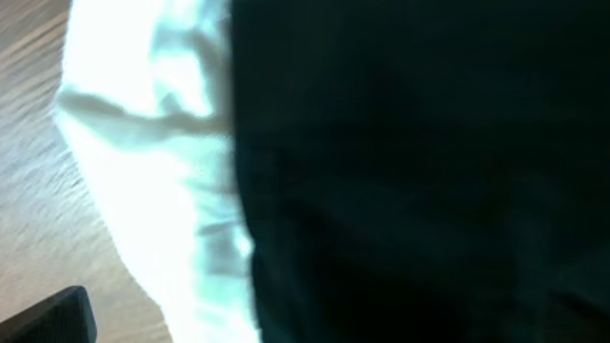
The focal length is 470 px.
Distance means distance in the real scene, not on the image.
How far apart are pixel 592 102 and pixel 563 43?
0.01 metres

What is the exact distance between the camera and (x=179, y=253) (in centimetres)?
14.2

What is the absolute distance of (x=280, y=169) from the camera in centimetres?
12.2

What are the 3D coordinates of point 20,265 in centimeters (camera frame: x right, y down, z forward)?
(-11.0, 3.6, 18.7)

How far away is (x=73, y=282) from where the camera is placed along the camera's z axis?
18.3cm

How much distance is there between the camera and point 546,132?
0.351ft

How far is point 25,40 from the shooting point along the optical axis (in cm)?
15.9

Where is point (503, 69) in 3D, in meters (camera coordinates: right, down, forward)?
(0.046, -0.024, 0.105)

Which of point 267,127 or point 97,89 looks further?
point 97,89

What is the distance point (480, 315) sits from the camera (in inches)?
4.82

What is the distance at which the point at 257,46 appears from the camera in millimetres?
118

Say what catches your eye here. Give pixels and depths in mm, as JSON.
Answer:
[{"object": "shorts", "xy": [487, 172], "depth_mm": 112}, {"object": "white shirt", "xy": [159, 72], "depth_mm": 135}]

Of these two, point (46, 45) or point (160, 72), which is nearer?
point (160, 72)

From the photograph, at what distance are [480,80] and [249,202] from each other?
6.6 centimetres

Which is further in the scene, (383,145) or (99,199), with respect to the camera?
(99,199)

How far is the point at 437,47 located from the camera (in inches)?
4.17

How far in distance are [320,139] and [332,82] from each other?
0.01 m
